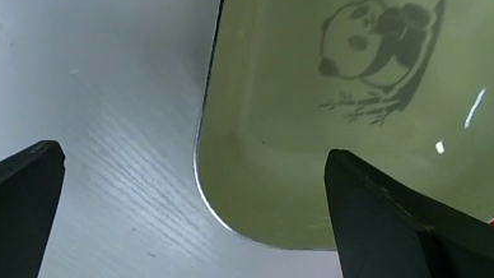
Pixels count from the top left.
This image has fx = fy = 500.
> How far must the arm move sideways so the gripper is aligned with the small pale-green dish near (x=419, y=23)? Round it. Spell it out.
Right nine centimetres.
